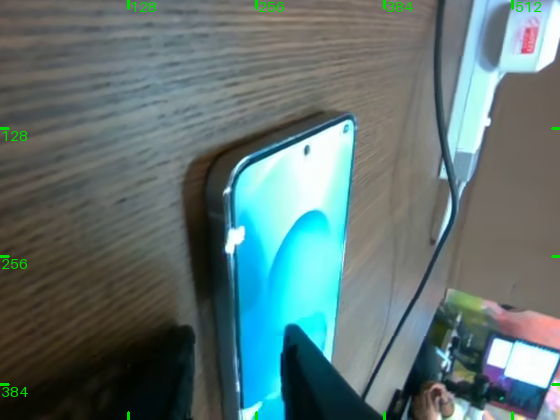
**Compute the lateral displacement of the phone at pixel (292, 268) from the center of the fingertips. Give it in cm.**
Right by 1.7 centimeters.

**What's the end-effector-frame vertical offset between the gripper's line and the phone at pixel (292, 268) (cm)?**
Up by 0.4 centimeters.

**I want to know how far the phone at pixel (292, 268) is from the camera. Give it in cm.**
~11.8 centimeters.

